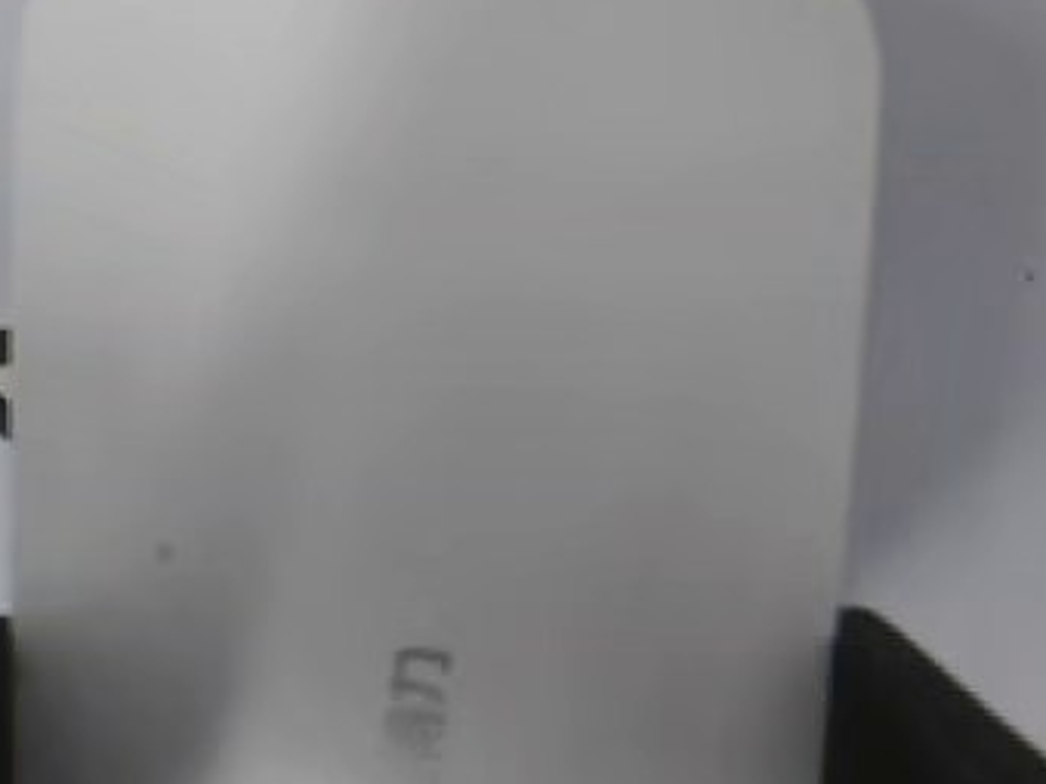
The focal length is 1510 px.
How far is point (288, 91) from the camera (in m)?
0.104
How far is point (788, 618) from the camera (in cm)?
10.6
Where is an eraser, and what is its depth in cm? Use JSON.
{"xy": [448, 458], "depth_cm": 10.5}
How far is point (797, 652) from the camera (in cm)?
10.6
